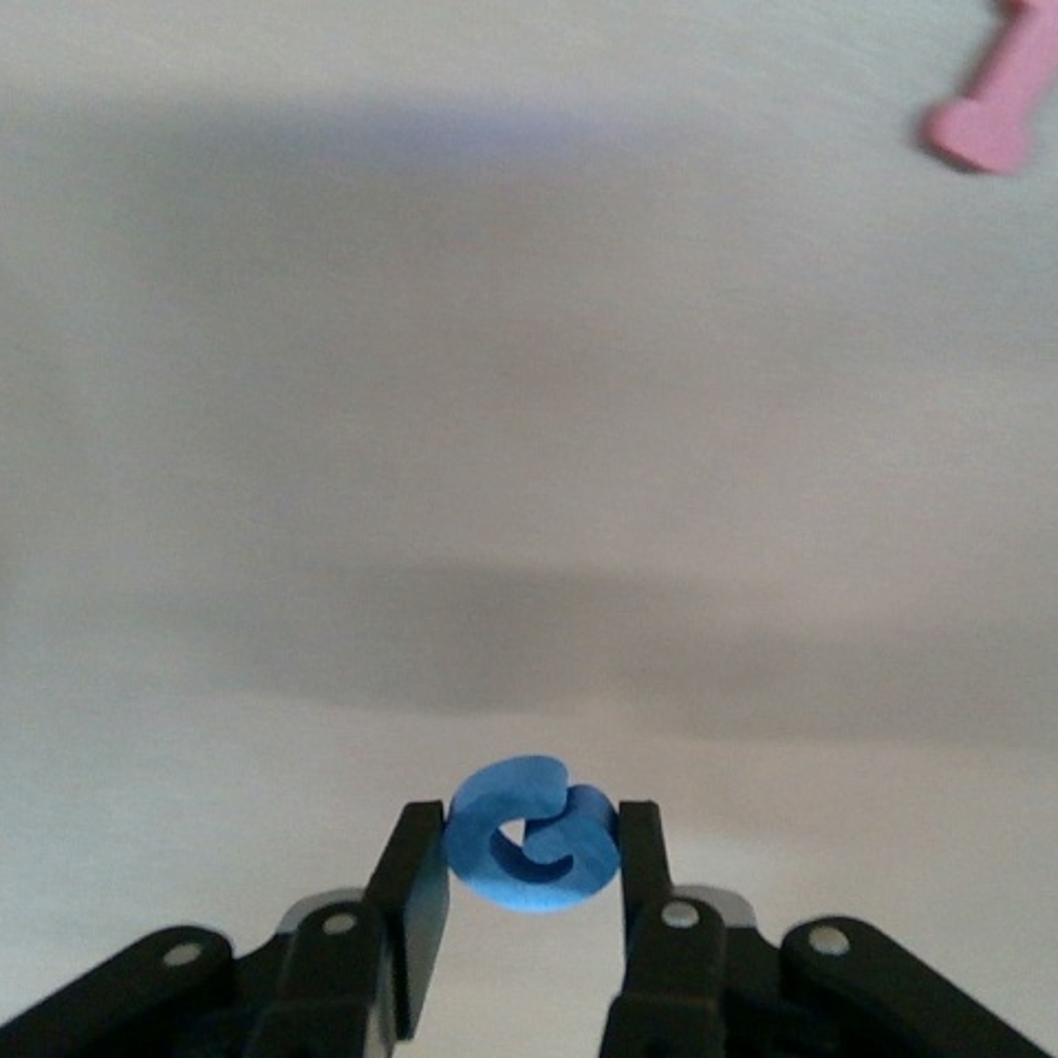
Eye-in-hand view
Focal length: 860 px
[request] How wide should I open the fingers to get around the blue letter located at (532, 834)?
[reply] 29 millimeters
